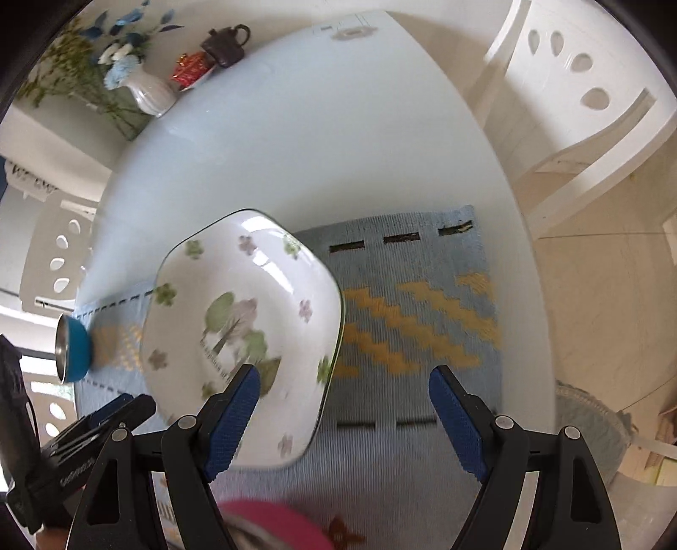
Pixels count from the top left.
Q1. Estimate the true distance between the spot at (471, 399) and the spot at (133, 410).
[A] 0.692 m
[B] 0.313 m
[C] 0.210 m
[D] 0.465 m
A1. C

Q2. Estimate the true distance between the spot at (339, 151) and the spot at (286, 99).
[A] 0.146 m
[B] 0.089 m
[C] 0.238 m
[D] 0.389 m
A2. A

Q3. Estimate the true distance between the spot at (269, 352) and the spot at (426, 215).
[A] 0.157 m
[B] 0.085 m
[C] 0.291 m
A3. A

Q4. depth from camera for the spot at (286, 99)
[A] 0.259 m
[B] 0.175 m
A4. A

Q5. The spot at (339, 151) is further than the spot at (426, 215) by how much?
[A] 0.057 m
[B] 0.094 m
[C] 0.035 m
[D] 0.021 m
A5. C

Q6. Tell which is farther away: the spot at (133, 410) or the spot at (516, 199).
[A] the spot at (133, 410)
[B] the spot at (516, 199)
A6. B

Q7. Distance of the spot at (471, 399) from the lens?
[A] 0.083 m
[B] 0.135 m
A7. A

